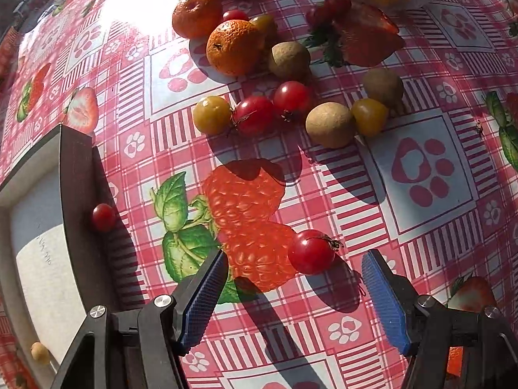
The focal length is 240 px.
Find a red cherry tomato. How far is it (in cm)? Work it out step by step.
Location: (311, 252)
Edges: (292, 242), (331, 264)
Size in pixels = √((331 − 292)² + (264 − 242)²) = 45 px
Actual size ≈ 2.1 cm
Depth = focal length × actual size / size in pixels = 240 × 2.1 / 45 = 11.2 cm
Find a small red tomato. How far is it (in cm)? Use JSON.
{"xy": [103, 217], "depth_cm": 11.4}
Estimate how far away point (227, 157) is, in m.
0.133
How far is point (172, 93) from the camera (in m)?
0.140
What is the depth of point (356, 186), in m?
0.130
